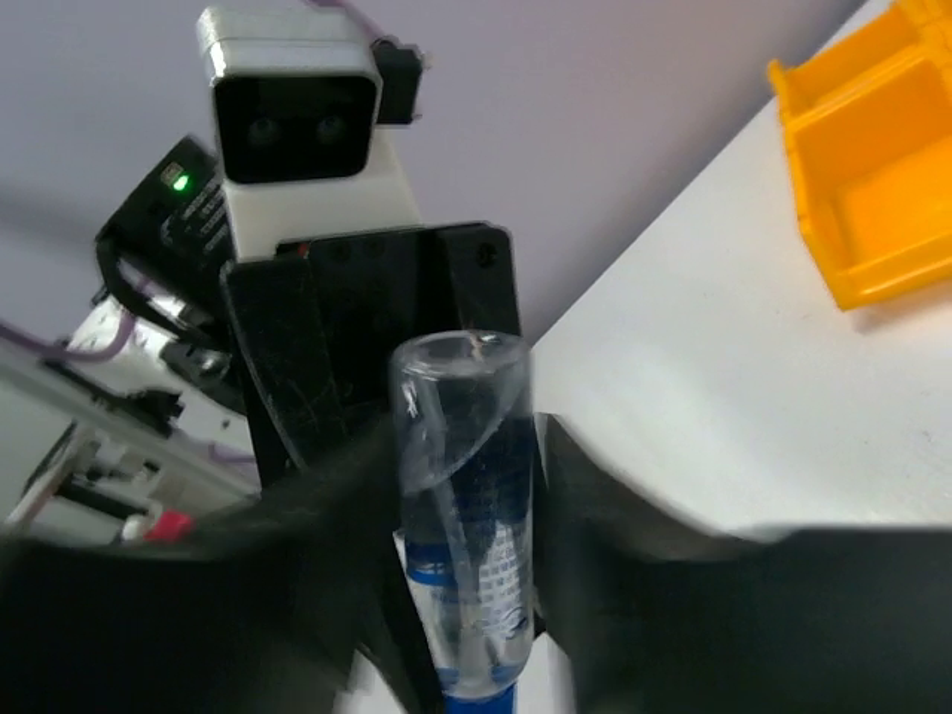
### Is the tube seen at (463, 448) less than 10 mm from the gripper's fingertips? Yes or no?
no

